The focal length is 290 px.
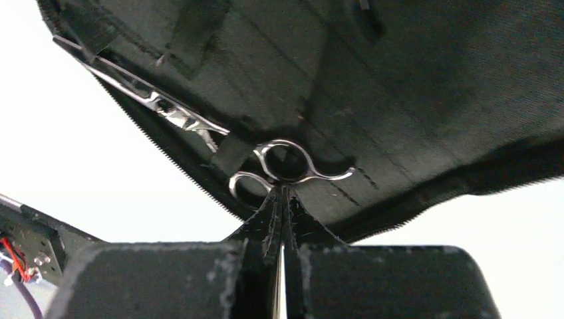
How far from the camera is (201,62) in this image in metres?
0.13

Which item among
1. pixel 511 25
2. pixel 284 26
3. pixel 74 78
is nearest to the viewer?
pixel 511 25

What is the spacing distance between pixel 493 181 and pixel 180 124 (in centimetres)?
14.5

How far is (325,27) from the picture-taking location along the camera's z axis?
0.363ft

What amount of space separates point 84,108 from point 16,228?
19.5 centimetres

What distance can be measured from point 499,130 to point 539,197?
0.04 meters

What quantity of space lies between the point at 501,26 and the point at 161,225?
22.8 cm

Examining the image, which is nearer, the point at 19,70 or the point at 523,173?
the point at 523,173

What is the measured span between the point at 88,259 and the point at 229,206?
13.4 cm

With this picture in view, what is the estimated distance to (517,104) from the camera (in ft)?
0.33

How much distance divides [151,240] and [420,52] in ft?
0.77

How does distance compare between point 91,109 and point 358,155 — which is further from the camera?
point 91,109

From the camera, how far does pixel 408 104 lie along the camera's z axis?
4.47 inches

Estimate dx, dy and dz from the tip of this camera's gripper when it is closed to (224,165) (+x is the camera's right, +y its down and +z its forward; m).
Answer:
(-0.031, -0.014, 0.001)

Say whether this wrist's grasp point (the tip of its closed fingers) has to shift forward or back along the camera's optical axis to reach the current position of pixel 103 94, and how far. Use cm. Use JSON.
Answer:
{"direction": "forward", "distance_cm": 2.5}

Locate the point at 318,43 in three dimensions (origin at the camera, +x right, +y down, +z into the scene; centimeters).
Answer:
(1.4, -4.7, 11.4)

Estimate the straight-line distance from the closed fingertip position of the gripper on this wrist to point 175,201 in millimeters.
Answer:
92

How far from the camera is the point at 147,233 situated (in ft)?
0.75

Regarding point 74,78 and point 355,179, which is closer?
point 355,179

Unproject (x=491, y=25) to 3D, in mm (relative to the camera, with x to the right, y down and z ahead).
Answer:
(69, -45, 94)

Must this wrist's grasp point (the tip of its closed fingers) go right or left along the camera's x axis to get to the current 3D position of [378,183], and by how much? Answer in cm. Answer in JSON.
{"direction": "right", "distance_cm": 4.4}

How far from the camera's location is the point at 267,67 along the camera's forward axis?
4.90 inches

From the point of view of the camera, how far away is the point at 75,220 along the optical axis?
25.8 centimetres

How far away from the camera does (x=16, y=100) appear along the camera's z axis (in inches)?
8.02

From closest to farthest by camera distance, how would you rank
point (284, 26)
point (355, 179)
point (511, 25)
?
point (511, 25) < point (284, 26) < point (355, 179)

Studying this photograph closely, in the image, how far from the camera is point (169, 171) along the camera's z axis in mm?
187

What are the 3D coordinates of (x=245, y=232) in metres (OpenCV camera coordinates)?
(-0.012, 0.022, 0.087)
